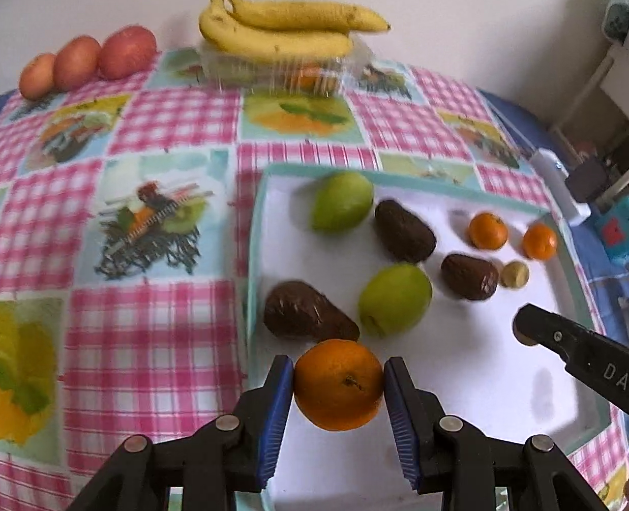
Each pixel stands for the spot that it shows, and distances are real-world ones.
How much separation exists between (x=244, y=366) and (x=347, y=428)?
3.19 inches

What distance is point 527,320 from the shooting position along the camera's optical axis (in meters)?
0.149

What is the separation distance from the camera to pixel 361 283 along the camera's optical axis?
0.207 m

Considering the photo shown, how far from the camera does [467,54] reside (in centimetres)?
40.7

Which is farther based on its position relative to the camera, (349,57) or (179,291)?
(349,57)

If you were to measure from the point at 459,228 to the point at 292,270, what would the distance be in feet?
0.507

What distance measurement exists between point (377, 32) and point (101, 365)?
41.5cm

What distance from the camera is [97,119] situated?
0.249 m

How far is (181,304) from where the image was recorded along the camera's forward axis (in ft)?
0.597

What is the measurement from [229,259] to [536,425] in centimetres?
26.6

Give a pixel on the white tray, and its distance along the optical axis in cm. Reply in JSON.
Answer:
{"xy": [583, 424], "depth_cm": 17.5}

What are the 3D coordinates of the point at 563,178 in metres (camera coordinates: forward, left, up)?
(0.320, -0.339, 0.116)

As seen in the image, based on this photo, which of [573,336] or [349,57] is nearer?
[573,336]

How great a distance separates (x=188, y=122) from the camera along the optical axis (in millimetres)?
257

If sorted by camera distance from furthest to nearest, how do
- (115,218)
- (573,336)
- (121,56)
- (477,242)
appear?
(121,56)
(477,242)
(115,218)
(573,336)

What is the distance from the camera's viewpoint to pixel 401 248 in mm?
203

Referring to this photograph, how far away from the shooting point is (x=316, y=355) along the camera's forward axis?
4.61 inches

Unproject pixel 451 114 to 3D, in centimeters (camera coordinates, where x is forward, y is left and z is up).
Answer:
(37.3, -18.5, 20.1)
